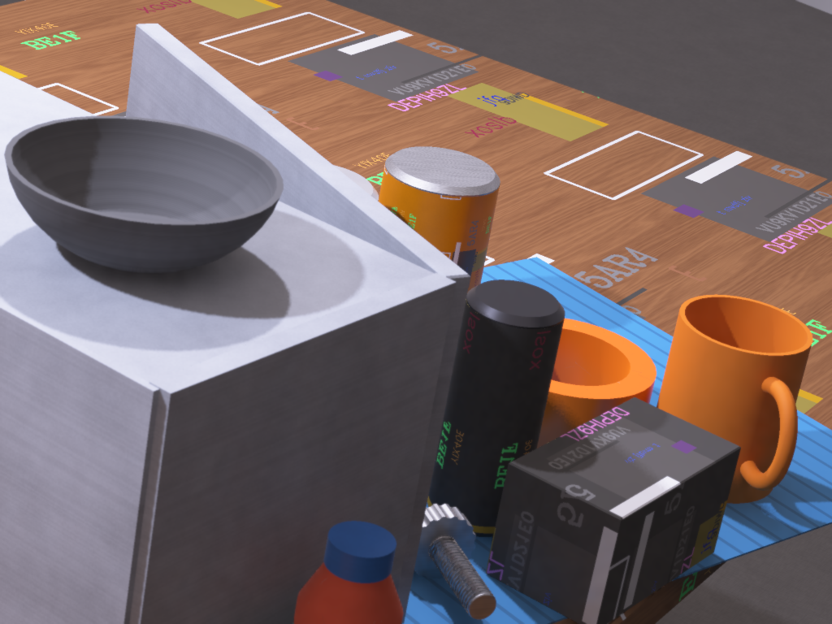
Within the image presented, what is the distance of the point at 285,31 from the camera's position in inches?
75.82

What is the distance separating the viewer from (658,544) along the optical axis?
1134mm

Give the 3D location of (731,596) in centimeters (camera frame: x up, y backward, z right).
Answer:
(-32.0, -243.7, 35.5)

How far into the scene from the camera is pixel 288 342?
0.906 m

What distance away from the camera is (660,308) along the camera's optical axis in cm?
150.5

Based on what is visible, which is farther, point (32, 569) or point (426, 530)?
point (426, 530)

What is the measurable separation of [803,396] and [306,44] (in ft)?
2.189

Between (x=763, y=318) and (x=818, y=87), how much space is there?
3053 millimetres

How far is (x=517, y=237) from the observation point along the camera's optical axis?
1.579 metres

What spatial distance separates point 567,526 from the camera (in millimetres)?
1103

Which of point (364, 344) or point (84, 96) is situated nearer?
point (364, 344)

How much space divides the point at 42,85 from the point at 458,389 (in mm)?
672

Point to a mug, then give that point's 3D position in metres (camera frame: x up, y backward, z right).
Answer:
[739, 383], at (-0.040, -1.227, 0.183)

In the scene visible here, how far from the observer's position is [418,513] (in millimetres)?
1055

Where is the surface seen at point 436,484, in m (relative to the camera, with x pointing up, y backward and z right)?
(-0.094, -1.178, 0.011)

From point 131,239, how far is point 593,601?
1.116 ft

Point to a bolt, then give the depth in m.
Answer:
[452, 558], 1.105 m

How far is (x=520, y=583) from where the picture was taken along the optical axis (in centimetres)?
113.1
